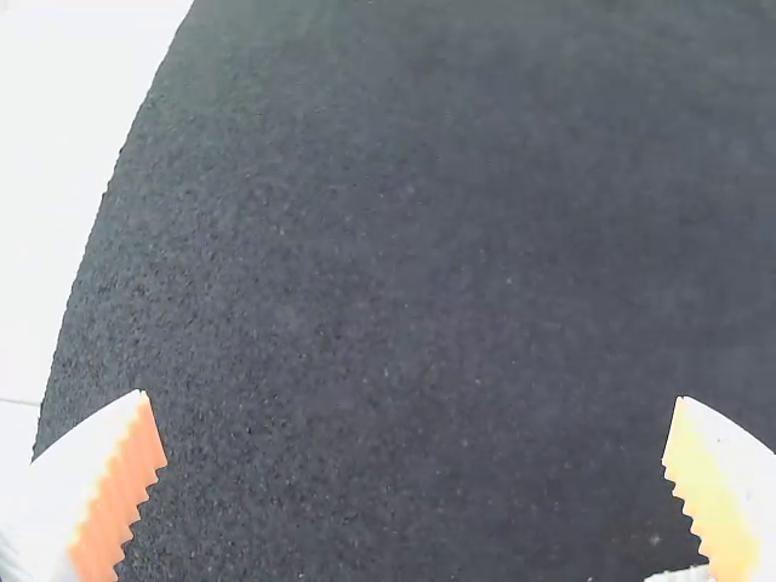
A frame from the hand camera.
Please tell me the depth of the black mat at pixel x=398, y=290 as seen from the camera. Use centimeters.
The z-distance from the camera to the black mat at pixel x=398, y=290 is 32.6 centimeters.
